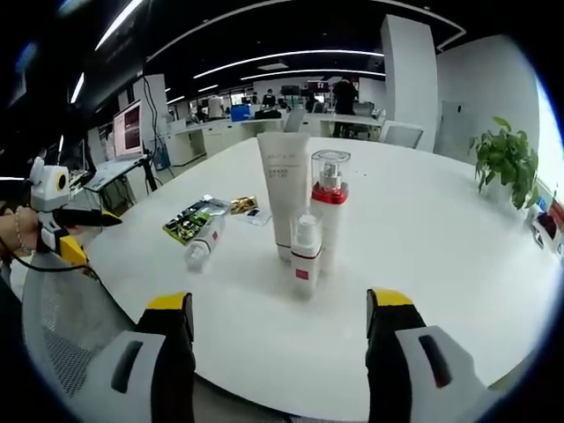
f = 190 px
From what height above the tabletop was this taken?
It's 22.3 cm up.
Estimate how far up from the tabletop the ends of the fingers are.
The tips are 10.6 cm up.
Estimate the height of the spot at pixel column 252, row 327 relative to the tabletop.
Its height is 0.0 cm.
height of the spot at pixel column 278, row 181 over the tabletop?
It's 13.3 cm up.
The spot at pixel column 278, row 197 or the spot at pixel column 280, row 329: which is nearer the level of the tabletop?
The spot at pixel column 280, row 329 is lower.
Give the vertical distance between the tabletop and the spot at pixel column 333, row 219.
It's 10.1 cm up.
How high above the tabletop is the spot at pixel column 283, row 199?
Its height is 11.0 cm.
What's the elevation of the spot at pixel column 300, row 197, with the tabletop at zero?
It's 11.3 cm up.
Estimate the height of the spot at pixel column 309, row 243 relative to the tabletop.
Its height is 9.9 cm.
